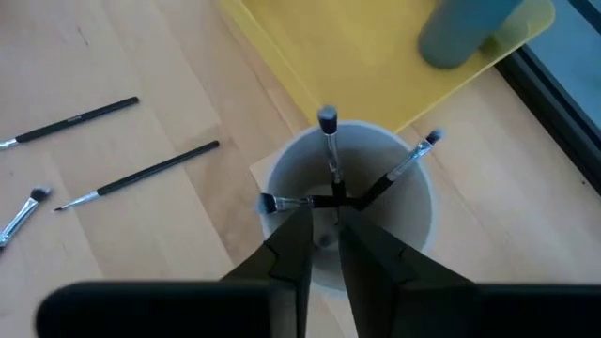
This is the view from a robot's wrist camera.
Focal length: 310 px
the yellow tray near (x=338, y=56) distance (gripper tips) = 21.0 cm
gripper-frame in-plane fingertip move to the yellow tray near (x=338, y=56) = 2.5 cm to the right, 5.2 cm up
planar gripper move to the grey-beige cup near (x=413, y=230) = 4.4 cm to the right, 2.4 cm down
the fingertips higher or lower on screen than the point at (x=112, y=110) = lower
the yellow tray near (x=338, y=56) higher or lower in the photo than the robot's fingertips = higher
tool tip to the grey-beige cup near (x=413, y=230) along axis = 3.1 cm
